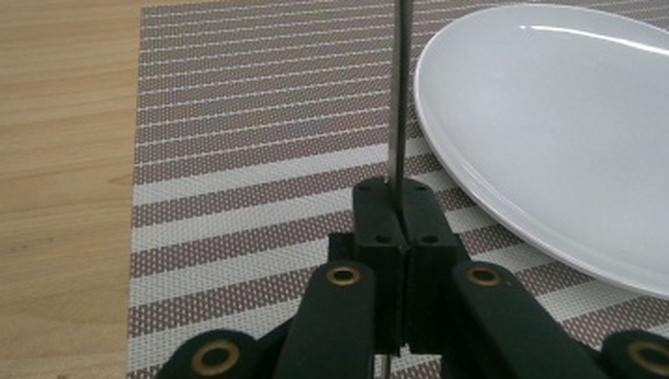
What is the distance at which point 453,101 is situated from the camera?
0.209 metres

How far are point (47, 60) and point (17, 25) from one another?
0.150ft

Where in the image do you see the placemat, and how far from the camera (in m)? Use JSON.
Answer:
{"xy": [260, 152], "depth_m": 0.195}

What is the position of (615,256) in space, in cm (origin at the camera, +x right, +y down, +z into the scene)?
(11.2, 2.7, 15.6)

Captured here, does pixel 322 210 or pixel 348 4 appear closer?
pixel 322 210

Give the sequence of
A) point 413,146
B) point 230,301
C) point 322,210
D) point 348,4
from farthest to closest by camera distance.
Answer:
point 348,4, point 413,146, point 322,210, point 230,301

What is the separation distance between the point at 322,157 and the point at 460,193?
0.066 m

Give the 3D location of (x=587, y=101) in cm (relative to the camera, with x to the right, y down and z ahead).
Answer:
(14.2, -4.9, 22.0)

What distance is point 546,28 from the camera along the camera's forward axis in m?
0.247

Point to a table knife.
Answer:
(402,77)

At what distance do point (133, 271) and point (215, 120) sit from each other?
8.5 centimetres

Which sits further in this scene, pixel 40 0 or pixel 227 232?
pixel 40 0

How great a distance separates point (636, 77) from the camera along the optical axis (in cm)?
23.4

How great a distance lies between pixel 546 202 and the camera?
0.578ft

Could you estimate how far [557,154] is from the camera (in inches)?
7.71

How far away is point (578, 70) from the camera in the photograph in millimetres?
236

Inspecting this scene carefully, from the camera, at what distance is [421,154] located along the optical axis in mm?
197

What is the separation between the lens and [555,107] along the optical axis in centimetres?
21.6

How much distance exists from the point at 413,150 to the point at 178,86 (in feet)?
0.428
